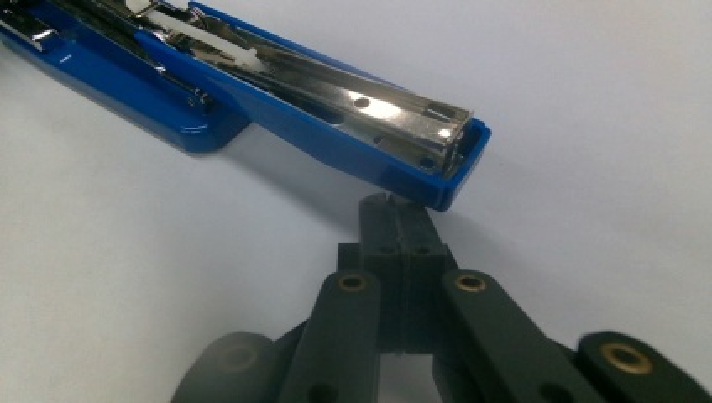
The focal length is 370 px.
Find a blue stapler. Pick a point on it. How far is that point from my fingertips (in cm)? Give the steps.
Where the fingertips would meet: pixel (384, 222), depth ≈ 11.2 cm
Blue stapler: pixel (182, 68), depth ≈ 11.7 cm
Forward = object depth - fingertip depth = 11.7 - 11.2 = 0.5 cm
Right of the fingertips ≈ -6.5 cm
Down from the fingertips ≈ -4.9 cm
Total distance = sqrt(forward^2 + right^2 + down^2) = sqrt(0.5^2 + (-6.5)^2 + (-4.9)^2) = 8.2 cm
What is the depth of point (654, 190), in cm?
12.8
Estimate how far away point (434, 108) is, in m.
0.090
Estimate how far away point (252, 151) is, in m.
0.133
